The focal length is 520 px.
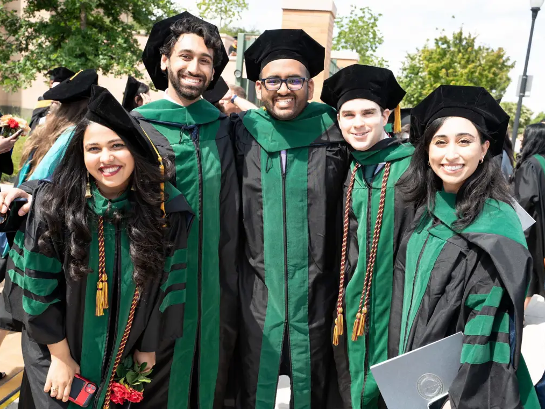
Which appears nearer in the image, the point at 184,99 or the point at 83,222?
the point at 83,222

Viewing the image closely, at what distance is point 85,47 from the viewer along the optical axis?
11.5m

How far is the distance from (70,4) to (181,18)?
994 cm

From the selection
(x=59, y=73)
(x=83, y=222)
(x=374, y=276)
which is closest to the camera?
(x=83, y=222)

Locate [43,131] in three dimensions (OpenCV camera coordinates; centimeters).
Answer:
(-145, -46, 326)

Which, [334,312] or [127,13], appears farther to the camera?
[127,13]

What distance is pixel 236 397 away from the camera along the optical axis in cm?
309

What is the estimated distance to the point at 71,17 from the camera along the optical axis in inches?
471

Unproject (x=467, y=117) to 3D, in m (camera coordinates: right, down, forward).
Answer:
(0.85, -0.38, 2.25)

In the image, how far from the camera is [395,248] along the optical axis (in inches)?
107

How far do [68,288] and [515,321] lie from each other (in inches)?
70.3

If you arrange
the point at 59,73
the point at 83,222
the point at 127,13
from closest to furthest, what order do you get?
1. the point at 83,222
2. the point at 59,73
3. the point at 127,13

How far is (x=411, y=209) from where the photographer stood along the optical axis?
2.69 metres

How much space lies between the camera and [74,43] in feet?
37.1

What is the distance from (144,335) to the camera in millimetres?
2312

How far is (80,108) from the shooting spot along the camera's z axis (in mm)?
3236

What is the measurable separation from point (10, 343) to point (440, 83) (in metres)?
17.1

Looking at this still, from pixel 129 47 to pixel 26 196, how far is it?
11.2 m

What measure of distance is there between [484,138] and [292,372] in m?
1.58

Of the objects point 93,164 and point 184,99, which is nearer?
point 93,164

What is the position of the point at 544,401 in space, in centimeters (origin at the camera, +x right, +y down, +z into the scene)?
(107, 78, 203)

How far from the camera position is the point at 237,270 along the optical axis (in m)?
2.91

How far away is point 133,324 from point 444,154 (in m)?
1.56
